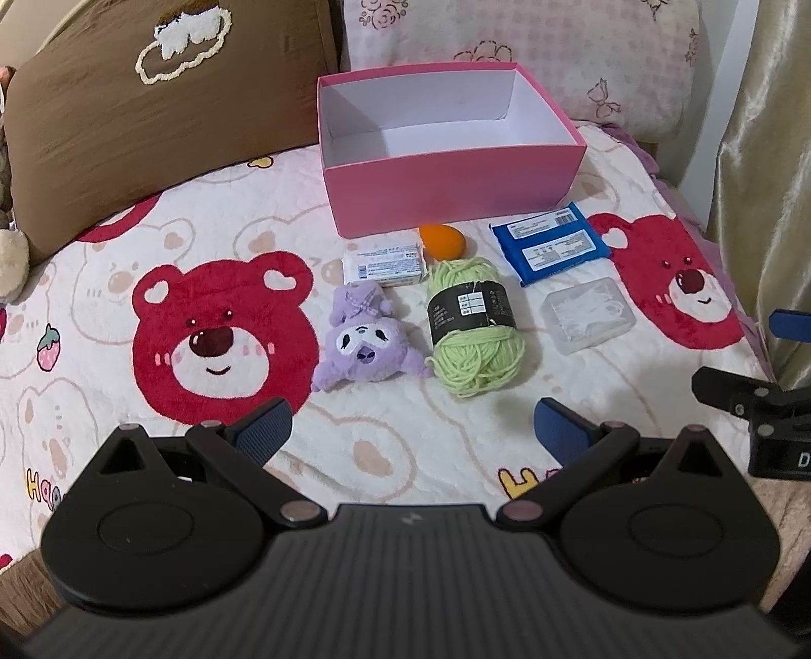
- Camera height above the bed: 0.33 m
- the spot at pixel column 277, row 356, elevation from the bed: 0.00 m
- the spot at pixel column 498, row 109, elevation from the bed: 0.02 m
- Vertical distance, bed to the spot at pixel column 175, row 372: 0.00 m
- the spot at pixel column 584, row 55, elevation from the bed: 0.12 m
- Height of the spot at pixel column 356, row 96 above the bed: 0.06 m
